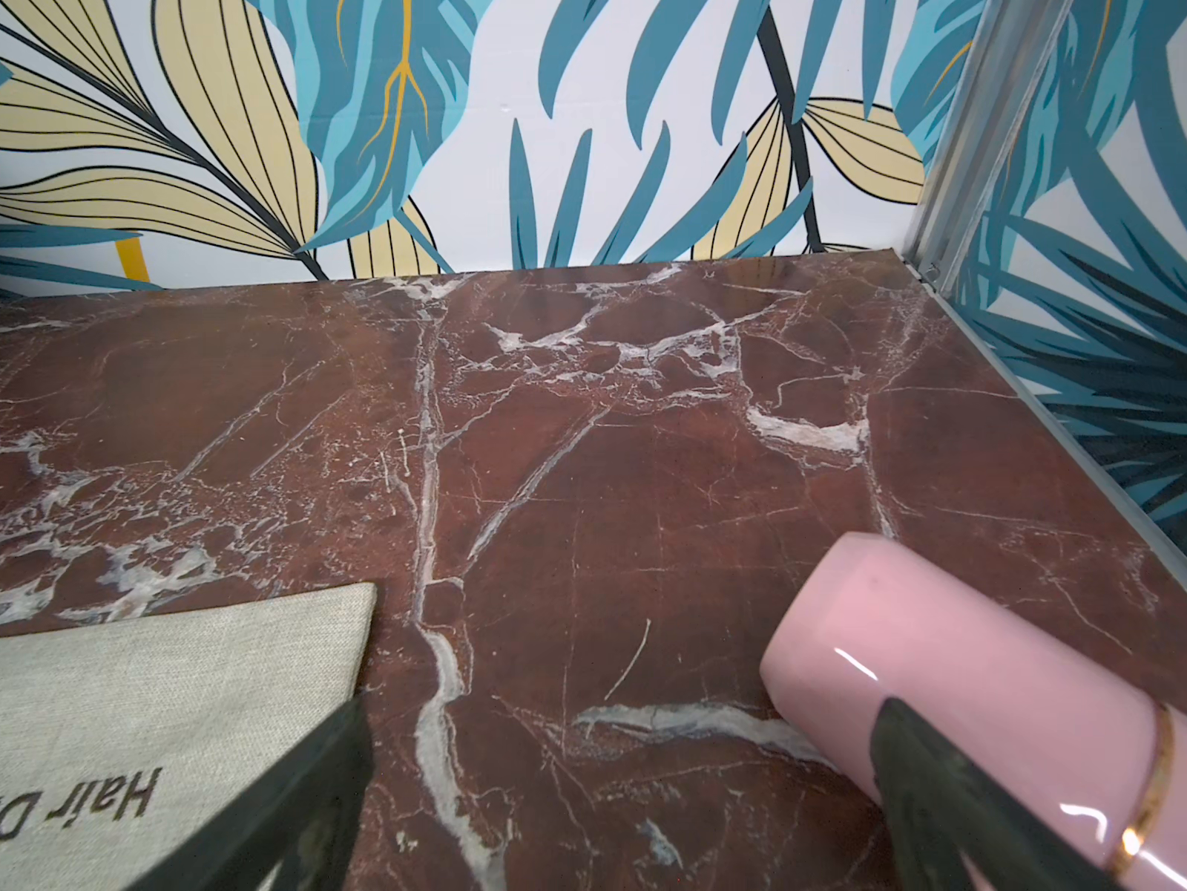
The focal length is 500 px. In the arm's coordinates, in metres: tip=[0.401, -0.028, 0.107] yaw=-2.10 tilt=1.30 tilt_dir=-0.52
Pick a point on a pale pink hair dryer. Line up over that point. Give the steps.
Pale pink hair dryer: pixel (1156, 800)
Spot straight below the gripper: (628, 846)
Gap right in the image ~ 0.116 m
Gap up in the image ~ -0.004 m
Image right, in the arm's axes = (cos(yaw), sin(yaw)) = (cos(-2.10), sin(-2.10)) = (-0.505, -0.863)
Image up, in the arm's axes = (-sin(yaw), cos(yaw)) = (0.863, -0.505)
Move = gap right * image right + gap up * image up = 0.116 * (-0.505, -0.863) + (-0.004) * (0.863, -0.505) = (-0.062, -0.098) m
New position = tip + move = (0.401, -0.028) + (-0.062, -0.098) = (0.339, -0.126) m
Distance to move = sqrt((-0.062)**2 + (-0.098)**2) = 0.116 m
Lined up before moving (within 0.02 m)? 0.116 >= 0.02, so no
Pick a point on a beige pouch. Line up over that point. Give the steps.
Beige pouch: pixel (93, 737)
Spot straight below the gripper: (628, 846)
Gap right in the image ~ -0.197 m
Gap up in the image ~ 0.030 m
Image right, in the arm's axes = (cos(yaw), sin(yaw)) = (cos(-2.10), sin(-2.10)) = (-0.505, -0.863)
Image up, in the arm's axes = (-sin(yaw), cos(yaw)) = (0.863, -0.505)
Move = gap right * image right + gap up * image up = -0.197 * (-0.505, -0.863) + 0.030 * (0.863, -0.505) = (0.125, 0.155) m
New position = tip + move = (0.401, -0.028) + (0.125, 0.155) = (0.526, 0.127) m
Distance to move = sqrt(0.125**2 + 0.155**2) = 0.199 m
Lined up before moving (within 0.02 m)? 0.199 >= 0.02, so no
